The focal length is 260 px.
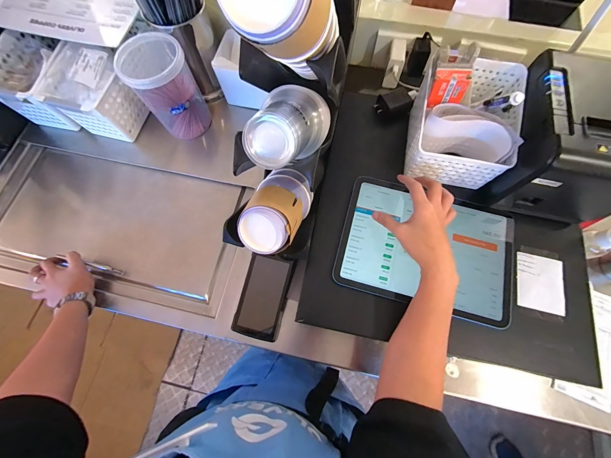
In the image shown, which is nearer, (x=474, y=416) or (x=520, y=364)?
(x=520, y=364)

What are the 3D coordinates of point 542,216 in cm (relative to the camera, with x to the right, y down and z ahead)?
(35.9, -1.9, 40.2)

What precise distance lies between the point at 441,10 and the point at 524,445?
64.33 inches

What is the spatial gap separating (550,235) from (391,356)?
308 mm

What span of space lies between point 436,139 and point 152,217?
566 mm

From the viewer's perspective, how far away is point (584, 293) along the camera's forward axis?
14.81 inches

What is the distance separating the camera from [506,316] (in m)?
0.361

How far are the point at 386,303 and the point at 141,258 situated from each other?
48.5 centimetres

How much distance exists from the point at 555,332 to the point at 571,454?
4.502 feet

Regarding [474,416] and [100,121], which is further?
[474,416]

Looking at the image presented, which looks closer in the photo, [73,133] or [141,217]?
[141,217]

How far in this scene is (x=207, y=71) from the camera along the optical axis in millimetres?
600

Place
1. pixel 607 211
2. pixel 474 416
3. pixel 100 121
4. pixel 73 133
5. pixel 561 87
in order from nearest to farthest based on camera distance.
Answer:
pixel 561 87 < pixel 607 211 < pixel 100 121 < pixel 73 133 < pixel 474 416

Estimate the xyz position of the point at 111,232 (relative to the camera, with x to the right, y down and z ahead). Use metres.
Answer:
(-0.422, 0.008, 0.576)

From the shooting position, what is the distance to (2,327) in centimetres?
135.4

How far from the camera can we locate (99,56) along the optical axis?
1.696ft

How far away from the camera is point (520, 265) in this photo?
0.387m

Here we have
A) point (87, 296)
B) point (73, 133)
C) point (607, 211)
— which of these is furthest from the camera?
point (73, 133)

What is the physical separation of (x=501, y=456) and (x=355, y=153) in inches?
57.12

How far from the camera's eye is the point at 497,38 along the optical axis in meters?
0.488

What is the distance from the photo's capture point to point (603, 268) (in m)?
0.500

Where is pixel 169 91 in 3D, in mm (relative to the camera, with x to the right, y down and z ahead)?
(-274, -276, 534)

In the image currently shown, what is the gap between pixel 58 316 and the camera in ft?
1.363
